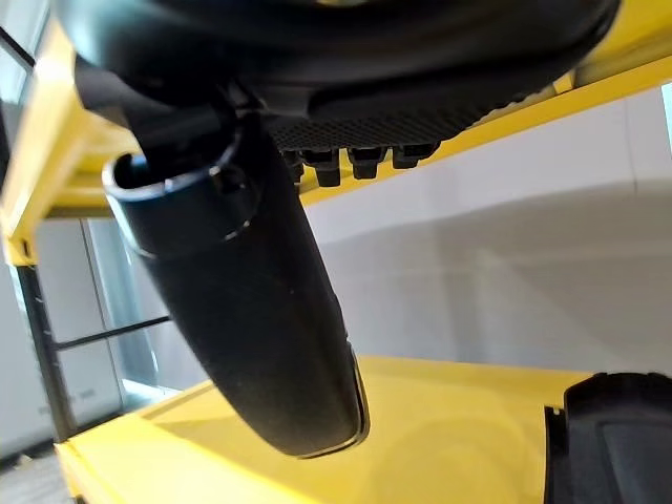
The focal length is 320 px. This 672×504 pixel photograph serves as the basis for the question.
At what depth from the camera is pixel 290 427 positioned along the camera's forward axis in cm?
7.8

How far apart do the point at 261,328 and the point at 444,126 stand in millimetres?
55

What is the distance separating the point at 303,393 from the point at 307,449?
24 mm

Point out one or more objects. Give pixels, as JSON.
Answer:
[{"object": "pale wall", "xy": [503, 273]}]

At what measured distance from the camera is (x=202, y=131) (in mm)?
53

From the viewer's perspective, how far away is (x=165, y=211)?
54 mm

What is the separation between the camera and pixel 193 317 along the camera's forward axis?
63 millimetres

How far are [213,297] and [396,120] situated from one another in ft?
0.159

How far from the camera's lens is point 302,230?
0.069 m

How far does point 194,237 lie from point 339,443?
6.6cm

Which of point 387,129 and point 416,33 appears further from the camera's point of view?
point 387,129

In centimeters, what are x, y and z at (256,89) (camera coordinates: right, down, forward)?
(-1.3, -2.8, 5.1)

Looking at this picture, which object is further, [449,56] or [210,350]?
[210,350]

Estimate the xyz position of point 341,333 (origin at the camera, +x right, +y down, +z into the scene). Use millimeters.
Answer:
(2, 18, 81)

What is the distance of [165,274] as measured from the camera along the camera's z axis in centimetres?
5.8

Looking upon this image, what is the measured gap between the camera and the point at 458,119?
0.196ft

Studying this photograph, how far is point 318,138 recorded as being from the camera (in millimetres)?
67
